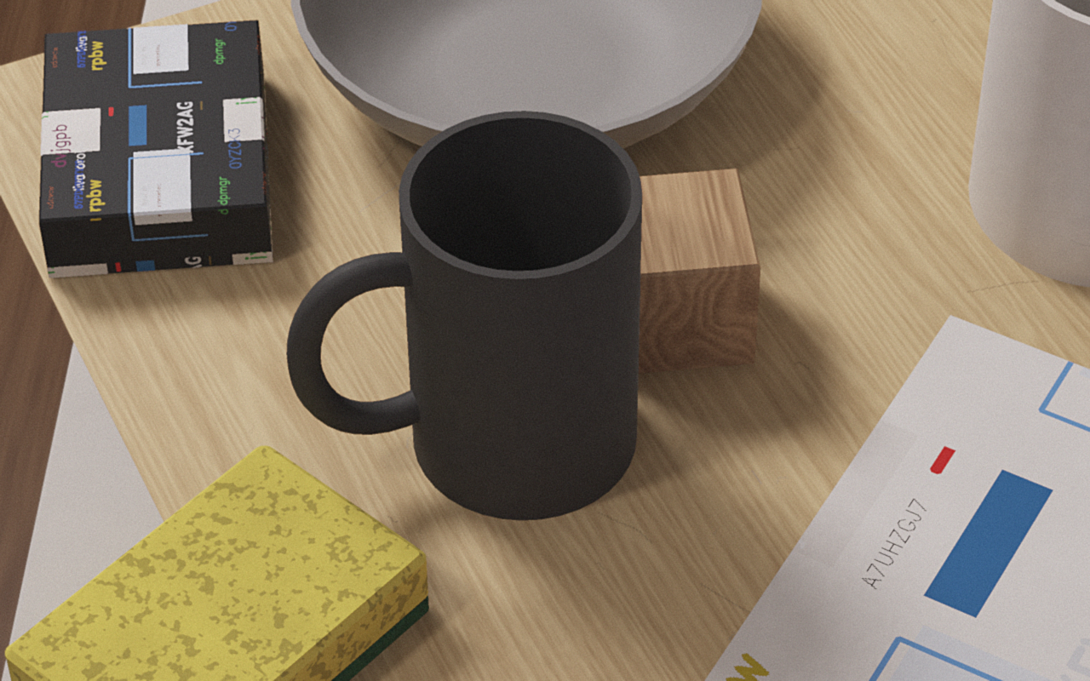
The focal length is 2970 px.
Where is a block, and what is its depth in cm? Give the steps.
Position in the image: (697, 272)
Edges: (699, 368), (700, 172)
Size in pixels = sqrt((700 - 699)^2 + (368 - 172)^2) = 196 px
Real size: about 6.1 cm
Distance from the camera = focal length * real size / size in pixels = 2970 * 6.1 / 196 = 92.4 cm
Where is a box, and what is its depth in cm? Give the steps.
Position in the image: (154, 149)
Edges: (41, 156), (267, 141)
Size in pixels = sqrt((267 - 41)^2 + (156 - 141)^2) = 226 px
Real size: about 7.3 cm
Distance from the camera = focal length * real size / size in pixels = 2970 * 7.3 / 226 = 95.9 cm
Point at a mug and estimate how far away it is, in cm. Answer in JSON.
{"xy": [502, 340], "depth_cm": 82.6}
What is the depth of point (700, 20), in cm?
101.5
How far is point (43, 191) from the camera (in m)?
0.942
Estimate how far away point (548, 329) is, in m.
0.823
